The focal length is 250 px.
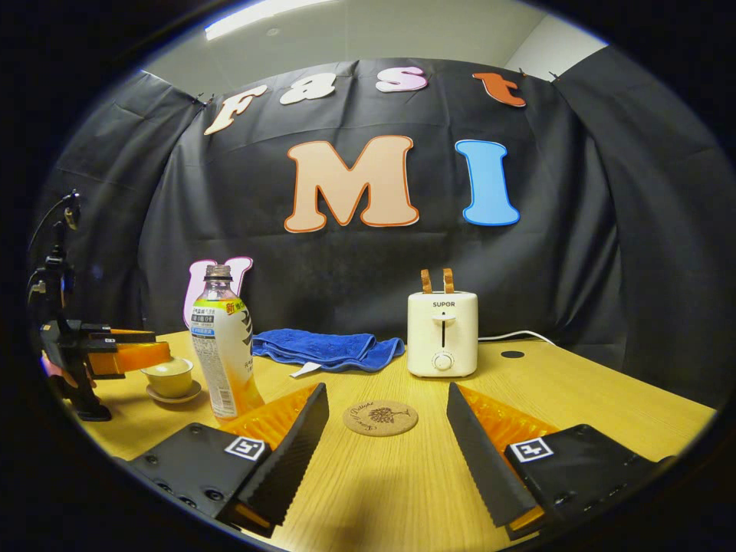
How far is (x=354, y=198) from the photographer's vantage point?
27.40 inches

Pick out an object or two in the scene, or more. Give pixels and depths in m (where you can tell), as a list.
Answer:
- round cork coaster (379, 418): 0.257 m
- bottle (225, 352): 0.187 m
- teacup (167, 378)

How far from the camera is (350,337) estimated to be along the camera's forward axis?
611mm

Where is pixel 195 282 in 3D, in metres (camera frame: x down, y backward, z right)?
(0.022, -0.787, -0.670)

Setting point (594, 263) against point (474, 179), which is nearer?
point (594, 263)

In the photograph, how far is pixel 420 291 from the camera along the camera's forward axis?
0.68 metres

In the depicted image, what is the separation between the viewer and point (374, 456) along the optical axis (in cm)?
18.1

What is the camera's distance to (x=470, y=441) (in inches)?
3.40

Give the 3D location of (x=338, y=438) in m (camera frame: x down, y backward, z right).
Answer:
(0.201, -0.215, -0.038)

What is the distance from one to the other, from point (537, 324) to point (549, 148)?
63.1 cm

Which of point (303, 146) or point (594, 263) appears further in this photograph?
point (303, 146)

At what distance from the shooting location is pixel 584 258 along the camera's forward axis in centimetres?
46.5

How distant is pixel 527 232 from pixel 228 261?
0.98 m

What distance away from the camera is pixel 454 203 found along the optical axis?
0.63m

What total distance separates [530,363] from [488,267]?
30.2cm

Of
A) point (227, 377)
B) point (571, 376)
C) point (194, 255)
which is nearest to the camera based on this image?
point (227, 377)

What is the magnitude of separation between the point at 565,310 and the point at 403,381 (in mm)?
492

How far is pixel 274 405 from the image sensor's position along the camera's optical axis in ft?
0.37
